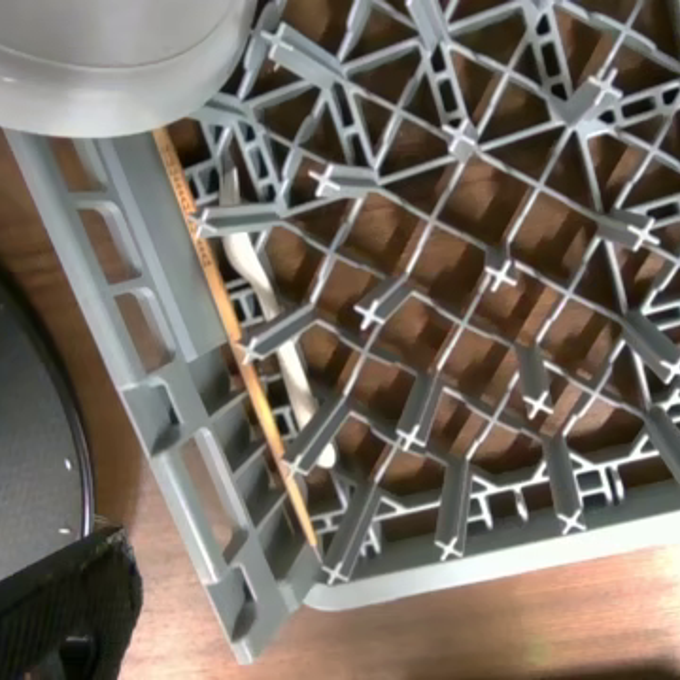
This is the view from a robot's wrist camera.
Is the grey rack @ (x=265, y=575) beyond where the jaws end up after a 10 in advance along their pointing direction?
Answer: no
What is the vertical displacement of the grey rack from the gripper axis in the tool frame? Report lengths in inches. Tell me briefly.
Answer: That's 6.5 in down, gripper frame.
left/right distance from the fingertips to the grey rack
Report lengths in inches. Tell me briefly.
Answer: Maybe 3.2 in left.
